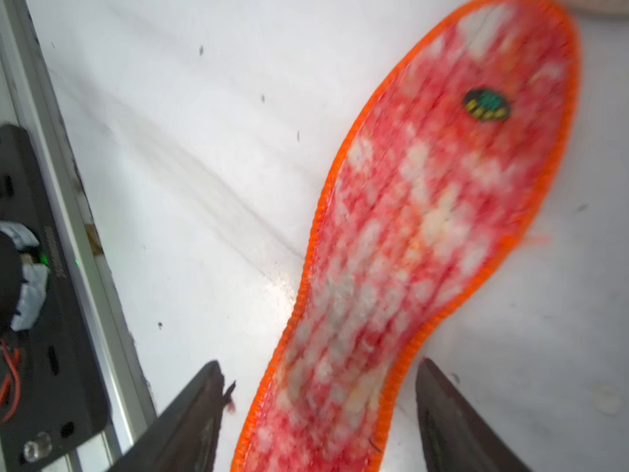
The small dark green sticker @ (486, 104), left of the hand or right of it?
That's right.

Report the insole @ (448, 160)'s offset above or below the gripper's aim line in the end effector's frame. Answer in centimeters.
Move the gripper 5.5 centimeters up.

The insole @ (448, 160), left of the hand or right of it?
That's right.

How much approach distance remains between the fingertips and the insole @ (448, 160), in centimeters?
Around 4.5 centimeters forward.

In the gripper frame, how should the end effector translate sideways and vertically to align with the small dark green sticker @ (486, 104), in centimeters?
It's 6.2 centimeters right and 7.3 centimeters up.

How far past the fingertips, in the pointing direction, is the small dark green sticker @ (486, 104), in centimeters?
About 5.2 centimeters along the axis.

